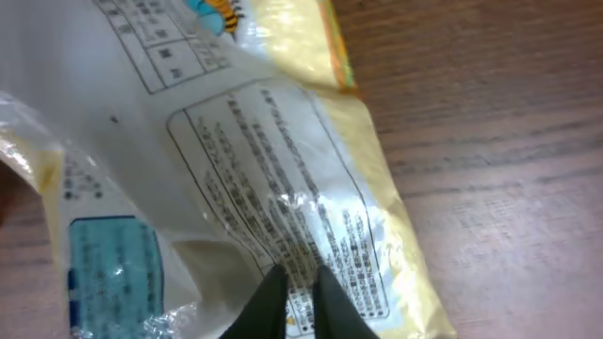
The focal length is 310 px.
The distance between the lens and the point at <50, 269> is 14.6 centimetres.
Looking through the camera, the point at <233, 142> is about 9.1 centimetres away.
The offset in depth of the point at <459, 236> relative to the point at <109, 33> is 4.4 centimetres.
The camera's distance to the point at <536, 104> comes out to 11.4 centimetres.
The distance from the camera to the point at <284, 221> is 9.3 centimetres.
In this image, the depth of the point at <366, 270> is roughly 9.9 centimetres.
